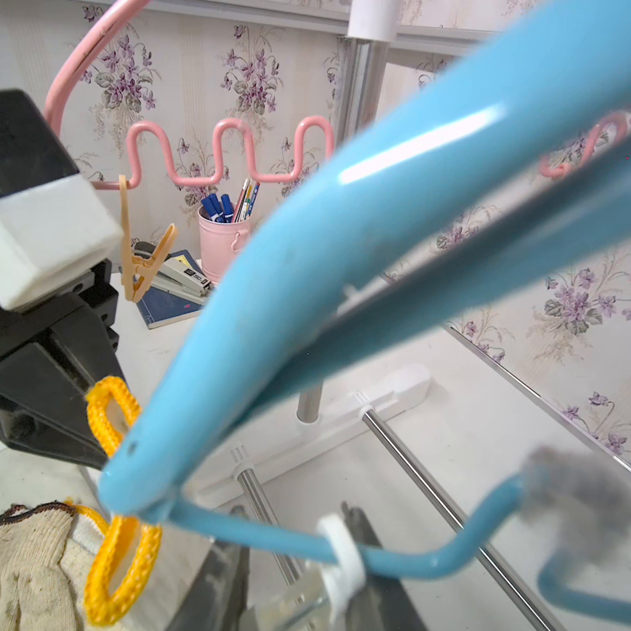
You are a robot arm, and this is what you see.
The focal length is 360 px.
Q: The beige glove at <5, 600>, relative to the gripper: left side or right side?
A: left
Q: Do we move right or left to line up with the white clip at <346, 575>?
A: right
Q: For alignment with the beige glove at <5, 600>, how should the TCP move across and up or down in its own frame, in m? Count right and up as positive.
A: [-0.205, -0.194]
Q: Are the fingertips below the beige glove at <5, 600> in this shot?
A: no
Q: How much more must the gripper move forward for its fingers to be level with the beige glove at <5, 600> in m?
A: 0.084
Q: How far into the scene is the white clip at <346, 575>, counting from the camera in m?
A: 0.072
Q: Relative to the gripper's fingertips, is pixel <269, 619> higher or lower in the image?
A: lower
